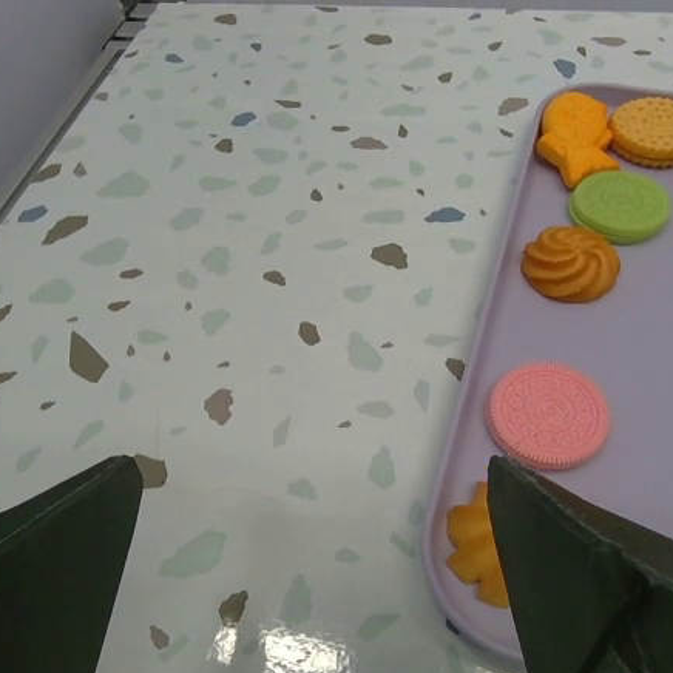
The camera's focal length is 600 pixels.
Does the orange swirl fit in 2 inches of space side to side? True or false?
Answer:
True
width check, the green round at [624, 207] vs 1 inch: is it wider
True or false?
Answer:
True
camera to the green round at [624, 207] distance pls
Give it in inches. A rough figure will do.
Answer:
11 inches
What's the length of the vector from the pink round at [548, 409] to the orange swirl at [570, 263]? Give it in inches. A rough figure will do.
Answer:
3 inches
